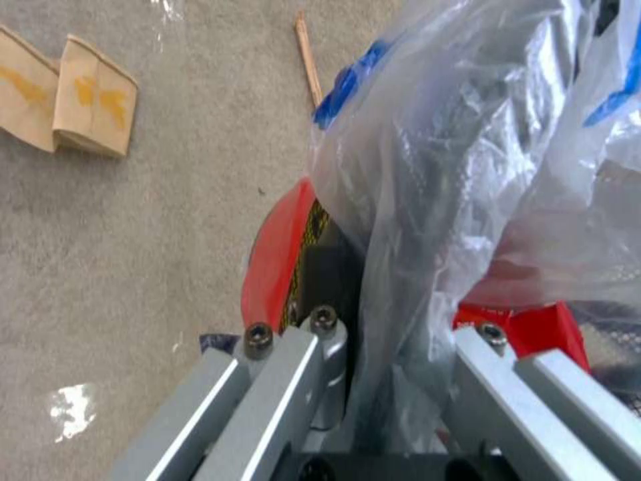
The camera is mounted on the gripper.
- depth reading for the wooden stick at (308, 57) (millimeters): 561
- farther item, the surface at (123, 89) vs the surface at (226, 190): surface at (226, 190)
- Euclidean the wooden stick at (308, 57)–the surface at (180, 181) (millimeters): 268
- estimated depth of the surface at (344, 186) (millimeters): 117
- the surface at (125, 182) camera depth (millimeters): 435
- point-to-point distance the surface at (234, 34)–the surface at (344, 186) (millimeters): 482
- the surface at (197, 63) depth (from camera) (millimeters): 487
